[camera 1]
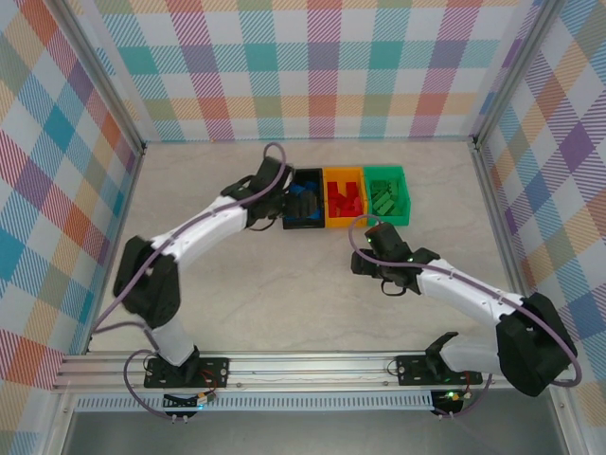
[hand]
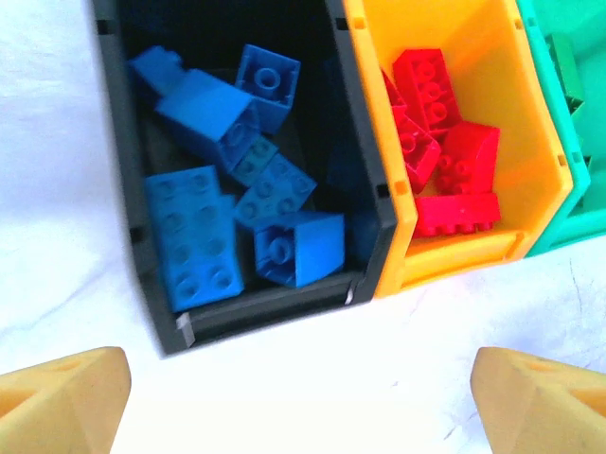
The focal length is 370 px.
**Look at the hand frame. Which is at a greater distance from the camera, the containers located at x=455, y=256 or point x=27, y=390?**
the containers located at x=455, y=256

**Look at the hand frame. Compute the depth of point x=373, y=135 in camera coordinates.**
roughly 184mm

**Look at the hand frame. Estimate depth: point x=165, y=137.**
roughly 230mm

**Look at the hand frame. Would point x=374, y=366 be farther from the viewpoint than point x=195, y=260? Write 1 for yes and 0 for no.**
1

